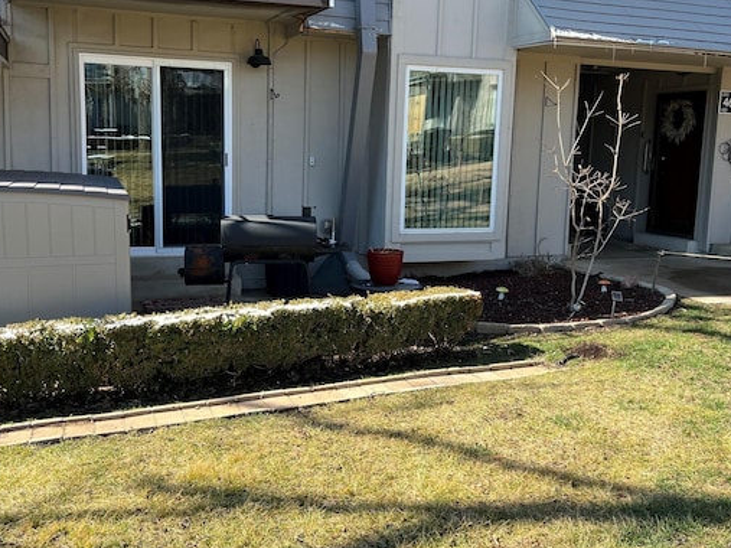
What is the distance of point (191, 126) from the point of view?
312 inches

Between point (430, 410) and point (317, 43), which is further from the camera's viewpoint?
point (317, 43)

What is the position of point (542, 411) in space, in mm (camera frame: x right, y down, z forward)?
(1081, 838, 4653)

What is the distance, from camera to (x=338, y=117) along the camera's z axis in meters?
8.32

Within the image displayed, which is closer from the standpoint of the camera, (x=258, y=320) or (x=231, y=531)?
(x=231, y=531)

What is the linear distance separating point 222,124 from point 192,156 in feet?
1.50

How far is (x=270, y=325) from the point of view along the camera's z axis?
5.29m

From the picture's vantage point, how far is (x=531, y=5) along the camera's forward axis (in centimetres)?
806

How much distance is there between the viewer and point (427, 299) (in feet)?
19.0

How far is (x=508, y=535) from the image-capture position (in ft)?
10.6

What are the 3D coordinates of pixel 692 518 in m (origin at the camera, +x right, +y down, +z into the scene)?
(1.44, 1.07, 3.34)

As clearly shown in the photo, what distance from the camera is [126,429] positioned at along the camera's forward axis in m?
4.47

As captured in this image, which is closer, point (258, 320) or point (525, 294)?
point (258, 320)

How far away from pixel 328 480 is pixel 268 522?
46cm

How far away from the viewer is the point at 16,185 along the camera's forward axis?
5723 mm

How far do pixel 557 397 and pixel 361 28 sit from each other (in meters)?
4.41

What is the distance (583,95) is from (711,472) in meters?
9.19

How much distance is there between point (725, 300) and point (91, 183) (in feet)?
20.0

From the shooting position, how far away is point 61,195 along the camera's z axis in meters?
5.76

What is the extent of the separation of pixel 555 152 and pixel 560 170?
11.0 inches

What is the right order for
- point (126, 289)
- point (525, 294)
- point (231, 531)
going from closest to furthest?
point (231, 531) → point (126, 289) → point (525, 294)

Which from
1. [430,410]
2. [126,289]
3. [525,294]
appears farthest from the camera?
[525,294]

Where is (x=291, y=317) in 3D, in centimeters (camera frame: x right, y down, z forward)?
(-51, 30, 536)
